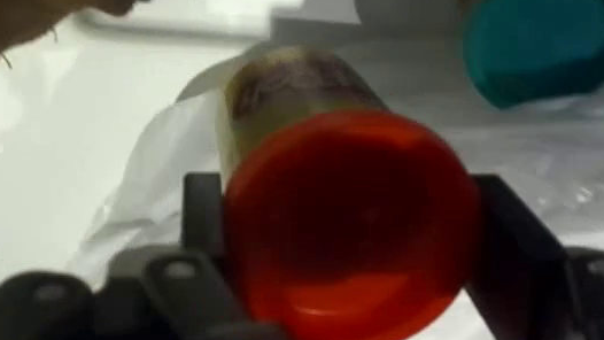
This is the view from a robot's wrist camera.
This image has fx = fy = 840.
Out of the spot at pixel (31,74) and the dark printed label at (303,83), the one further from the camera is the spot at pixel (31,74).
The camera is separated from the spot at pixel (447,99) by 327 millimeters.
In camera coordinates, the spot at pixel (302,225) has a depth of 158 millimeters.
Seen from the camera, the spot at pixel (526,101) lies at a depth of 277 millimeters.
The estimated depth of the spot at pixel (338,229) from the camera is 161 millimeters.
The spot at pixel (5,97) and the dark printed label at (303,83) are 198 millimeters apart.
